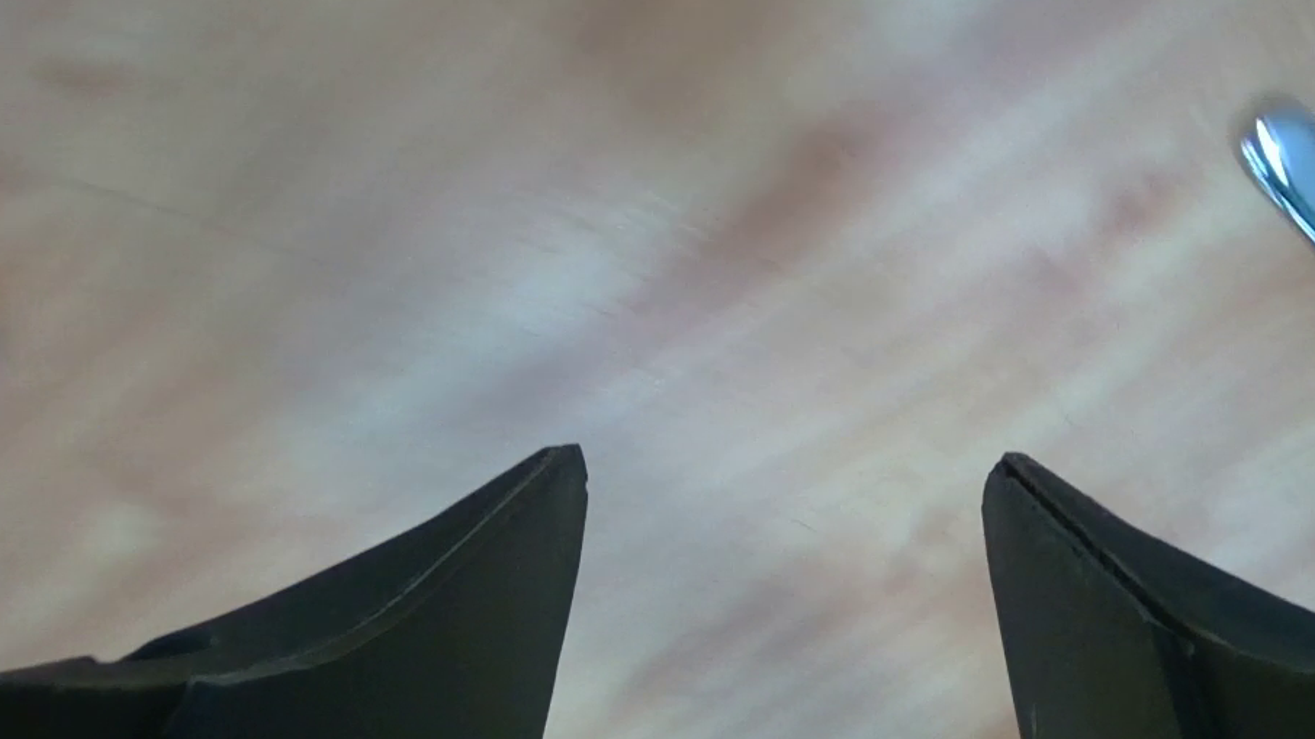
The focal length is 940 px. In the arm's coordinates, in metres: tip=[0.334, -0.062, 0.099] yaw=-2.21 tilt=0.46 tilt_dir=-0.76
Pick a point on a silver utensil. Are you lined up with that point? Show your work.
Silver utensil: at (1288, 151)
Where the gripper would land: (762, 288)
Offset right in the image ≈ 0.123 m
Offset up in the image ≈ 0.031 m
Image right, in the arm's axes = (cos(yaw), sin(yaw)) = (cos(-2.21), sin(-2.21)) = (-0.597, -0.803)
Image up, in the arm's axes = (-sin(yaw), cos(yaw)) = (0.803, -0.597)
Move = offset right × image right + offset up × image up = 0.123 × (-0.597, -0.803) + 0.031 × (0.803, -0.597) = (-0.049, -0.117) m
Goal = tip + move = (0.334, -0.062) + (-0.049, -0.117) = (0.285, -0.179) m
Distance to move = √((-0.049)² + (-0.117)²) = 0.127 m
Lined up (within 0.02 m)? 0.127 ≥ 0.02, so no
